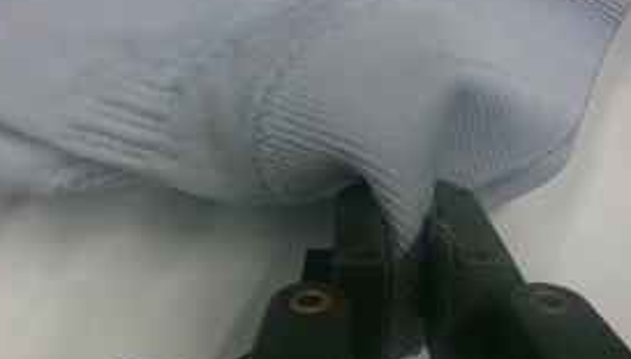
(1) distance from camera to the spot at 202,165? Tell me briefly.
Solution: Around 0.112m.
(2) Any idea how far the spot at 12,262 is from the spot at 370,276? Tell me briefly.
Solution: I get 0.116m.
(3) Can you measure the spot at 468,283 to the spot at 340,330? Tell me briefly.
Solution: Straight line: 0.023m.
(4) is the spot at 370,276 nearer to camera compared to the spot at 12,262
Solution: Yes.
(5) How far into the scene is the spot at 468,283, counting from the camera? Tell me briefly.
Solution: About 0.076m from the camera.
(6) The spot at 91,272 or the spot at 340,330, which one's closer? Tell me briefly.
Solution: The spot at 340,330 is closer to the camera.
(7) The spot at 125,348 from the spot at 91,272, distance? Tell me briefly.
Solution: Around 0.024m, point to point.
